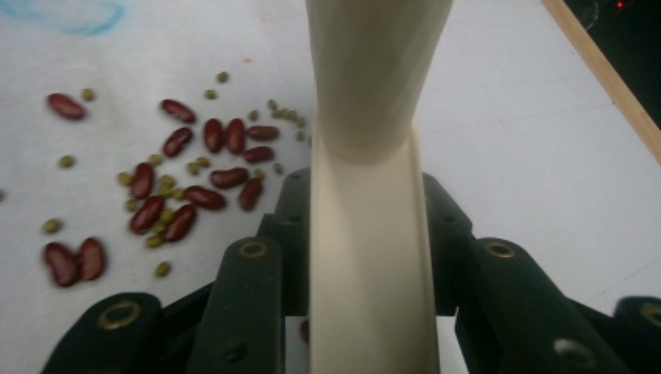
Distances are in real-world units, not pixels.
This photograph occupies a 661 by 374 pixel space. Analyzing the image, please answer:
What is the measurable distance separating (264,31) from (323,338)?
0.17 m

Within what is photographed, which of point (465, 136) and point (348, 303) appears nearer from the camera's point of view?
point (348, 303)

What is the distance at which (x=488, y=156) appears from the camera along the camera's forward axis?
0.694 ft

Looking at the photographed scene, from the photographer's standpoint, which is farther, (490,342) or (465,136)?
(465,136)

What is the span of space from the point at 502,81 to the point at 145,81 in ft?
0.78

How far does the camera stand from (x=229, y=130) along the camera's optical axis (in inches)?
6.08

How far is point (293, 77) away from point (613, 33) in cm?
188.7

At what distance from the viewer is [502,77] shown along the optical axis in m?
0.25

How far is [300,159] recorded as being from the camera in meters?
0.16

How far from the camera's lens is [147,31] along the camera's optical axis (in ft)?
0.54

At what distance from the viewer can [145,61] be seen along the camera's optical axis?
0.16 metres

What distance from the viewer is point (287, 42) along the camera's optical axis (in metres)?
0.19

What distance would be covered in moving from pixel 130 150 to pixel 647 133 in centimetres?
44.5

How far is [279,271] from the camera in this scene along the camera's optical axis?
66mm

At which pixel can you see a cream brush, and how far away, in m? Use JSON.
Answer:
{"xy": [367, 156], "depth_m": 0.089}

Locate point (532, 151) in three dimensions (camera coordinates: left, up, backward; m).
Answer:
(-0.137, 0.024, -0.229)

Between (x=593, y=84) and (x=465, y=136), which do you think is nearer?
(x=465, y=136)

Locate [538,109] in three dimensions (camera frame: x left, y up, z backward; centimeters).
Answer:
(-15.7, 5.8, -25.3)
